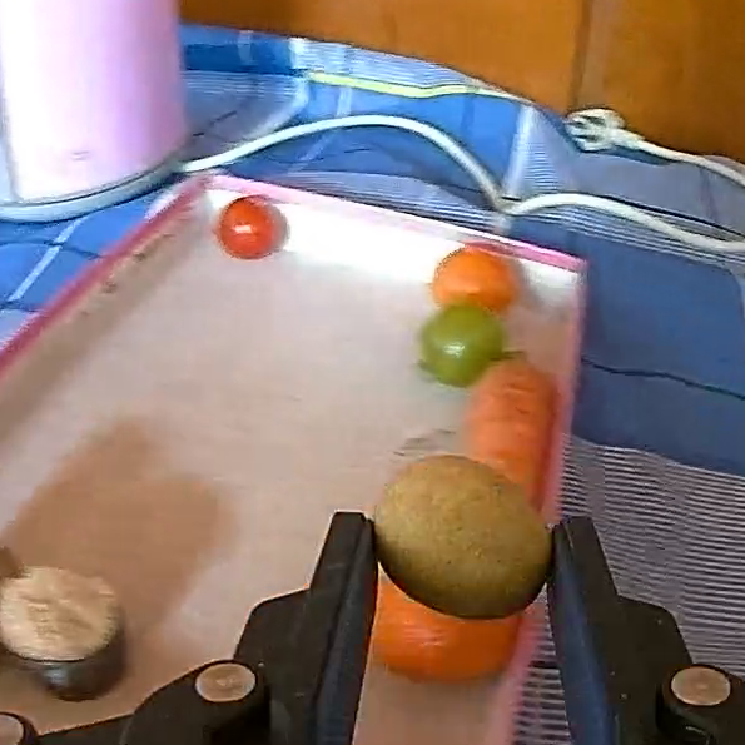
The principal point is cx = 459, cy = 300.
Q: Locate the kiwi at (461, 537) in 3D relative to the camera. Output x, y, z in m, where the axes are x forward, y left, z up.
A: 0.110, -0.001, -0.030
